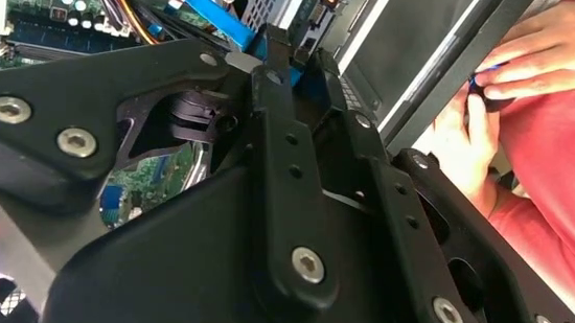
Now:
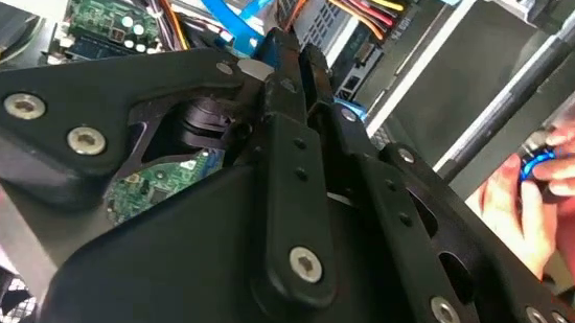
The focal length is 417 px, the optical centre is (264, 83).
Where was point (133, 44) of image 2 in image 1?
[77, 21]
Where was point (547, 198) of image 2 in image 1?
[489, 106]
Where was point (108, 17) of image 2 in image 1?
out of view
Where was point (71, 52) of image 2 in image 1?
[13, 41]
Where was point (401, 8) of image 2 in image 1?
out of view
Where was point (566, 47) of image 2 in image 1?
out of view
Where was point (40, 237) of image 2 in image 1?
on the gripper
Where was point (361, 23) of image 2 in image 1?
out of view
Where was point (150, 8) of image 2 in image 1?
out of view
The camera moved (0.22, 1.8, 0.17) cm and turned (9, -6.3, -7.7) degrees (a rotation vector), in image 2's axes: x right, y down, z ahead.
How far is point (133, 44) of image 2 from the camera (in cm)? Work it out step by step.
In image 1: (77, 21)
Lens distortion: small
Corrected for the turn = (77, 21) rotated by (-9, 6.3, 7.7) degrees = (137, 68)
Disparity in y = 68 − 44 = 24 px
Pixels from centre = 68 − 83 = -15 px
Depth = (focal length × move down − pixels from centre × move ahead) / disparity = (417 × 1.8 − (-15) × 0.17) / 24 = (750.6 − (-2.55)) / 24 = 753.15 / 24 = 31.4 cm
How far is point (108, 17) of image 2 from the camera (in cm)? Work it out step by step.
In image 1: out of view, so can't triangulate
Depth by eye ≈ 31.5 cm
